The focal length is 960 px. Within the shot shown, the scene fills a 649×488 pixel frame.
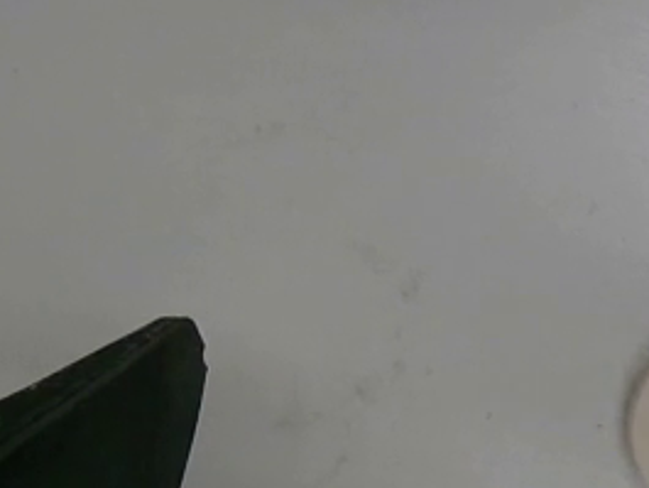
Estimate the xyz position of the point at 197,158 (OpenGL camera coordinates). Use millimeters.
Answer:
(-54, 38, -434)

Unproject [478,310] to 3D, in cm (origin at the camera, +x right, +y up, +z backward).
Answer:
(6.8, -2.9, -41.3)

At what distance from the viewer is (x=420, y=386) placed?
1.374ft

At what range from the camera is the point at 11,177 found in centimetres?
45.0

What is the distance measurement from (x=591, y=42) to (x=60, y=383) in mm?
335

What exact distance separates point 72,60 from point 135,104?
0.04 m

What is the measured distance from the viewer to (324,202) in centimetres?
42.4

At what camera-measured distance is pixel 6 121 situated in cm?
45.0

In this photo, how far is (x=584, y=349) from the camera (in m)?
0.41

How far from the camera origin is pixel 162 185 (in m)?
0.44

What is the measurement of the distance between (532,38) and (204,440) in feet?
0.74

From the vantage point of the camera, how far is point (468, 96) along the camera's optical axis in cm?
41.2

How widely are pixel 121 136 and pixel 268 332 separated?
0.11 m

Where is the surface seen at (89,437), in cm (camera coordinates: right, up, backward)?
(-2.6, -2.2, -11.3)

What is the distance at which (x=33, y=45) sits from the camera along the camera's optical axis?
0.45 metres

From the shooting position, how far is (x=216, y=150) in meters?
0.43

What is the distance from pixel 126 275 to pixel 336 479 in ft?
0.42

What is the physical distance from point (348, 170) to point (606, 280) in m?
0.12
